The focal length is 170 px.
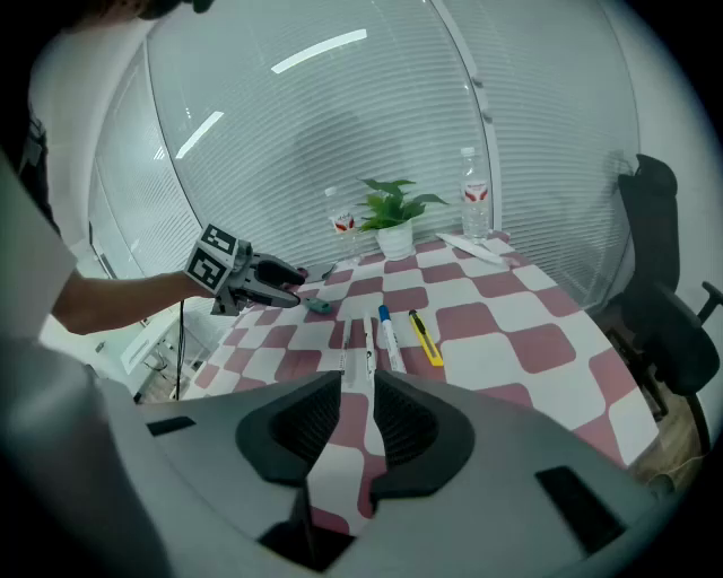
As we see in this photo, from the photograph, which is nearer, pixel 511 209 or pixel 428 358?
pixel 428 358

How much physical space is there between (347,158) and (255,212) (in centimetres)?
38.5

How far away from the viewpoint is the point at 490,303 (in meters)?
0.232

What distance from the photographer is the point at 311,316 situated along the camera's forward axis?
0.368 m

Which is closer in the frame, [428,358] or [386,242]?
[428,358]

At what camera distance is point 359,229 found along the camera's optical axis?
0.423 metres

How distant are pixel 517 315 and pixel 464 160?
1.130 feet

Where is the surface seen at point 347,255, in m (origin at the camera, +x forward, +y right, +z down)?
(0.512, -0.037, -0.093)

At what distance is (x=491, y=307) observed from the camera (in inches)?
8.86

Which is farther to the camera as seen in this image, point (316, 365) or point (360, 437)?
point (316, 365)

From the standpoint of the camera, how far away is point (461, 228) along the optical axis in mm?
482

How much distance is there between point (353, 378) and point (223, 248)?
26.3 centimetres

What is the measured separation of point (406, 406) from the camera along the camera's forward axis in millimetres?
70

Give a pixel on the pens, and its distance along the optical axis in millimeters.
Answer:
(390, 329), 248 millimeters

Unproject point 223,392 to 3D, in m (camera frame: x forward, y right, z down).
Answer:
(0.247, -0.267, 0.208)

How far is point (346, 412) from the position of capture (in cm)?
17.7

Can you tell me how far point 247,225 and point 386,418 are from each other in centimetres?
74.5

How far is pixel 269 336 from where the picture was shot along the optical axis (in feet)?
1.159
